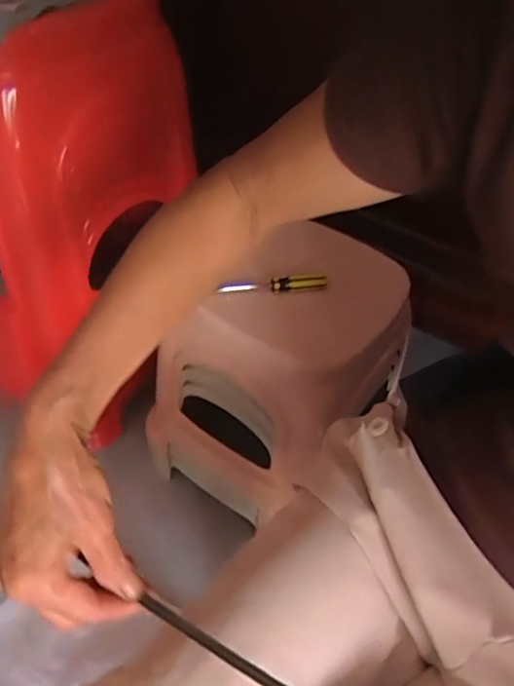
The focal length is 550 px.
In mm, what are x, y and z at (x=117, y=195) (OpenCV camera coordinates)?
(-199, -210, 777)

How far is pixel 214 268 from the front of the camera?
14.47 inches

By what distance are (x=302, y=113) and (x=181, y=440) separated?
575mm

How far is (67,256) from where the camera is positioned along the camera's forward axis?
770mm

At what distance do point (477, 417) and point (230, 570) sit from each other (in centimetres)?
20.0

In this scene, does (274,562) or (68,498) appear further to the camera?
(274,562)

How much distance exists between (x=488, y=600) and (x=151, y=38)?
72.0cm

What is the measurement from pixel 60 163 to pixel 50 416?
51.0cm

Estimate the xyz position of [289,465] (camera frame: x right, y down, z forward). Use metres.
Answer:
(0.041, 0.155, 0.694)

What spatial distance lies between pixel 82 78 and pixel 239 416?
17.83 inches

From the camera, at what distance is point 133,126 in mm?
746

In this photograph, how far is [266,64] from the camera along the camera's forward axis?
3.194 feet

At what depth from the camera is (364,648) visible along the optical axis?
1.243 ft

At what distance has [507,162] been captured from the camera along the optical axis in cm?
23.1

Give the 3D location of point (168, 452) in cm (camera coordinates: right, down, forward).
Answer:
(-13.8, 17.2, 85.6)

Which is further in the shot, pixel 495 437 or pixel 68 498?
pixel 495 437

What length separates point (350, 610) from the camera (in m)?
0.370

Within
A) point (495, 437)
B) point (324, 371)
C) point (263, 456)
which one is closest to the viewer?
point (495, 437)

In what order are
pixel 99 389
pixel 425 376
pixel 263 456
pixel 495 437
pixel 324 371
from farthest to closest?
pixel 263 456, pixel 324 371, pixel 425 376, pixel 495 437, pixel 99 389

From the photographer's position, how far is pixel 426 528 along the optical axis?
36.6 cm

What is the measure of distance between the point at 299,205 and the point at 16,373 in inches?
26.68

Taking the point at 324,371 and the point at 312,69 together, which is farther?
the point at 312,69

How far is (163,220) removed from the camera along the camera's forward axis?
14.00 inches
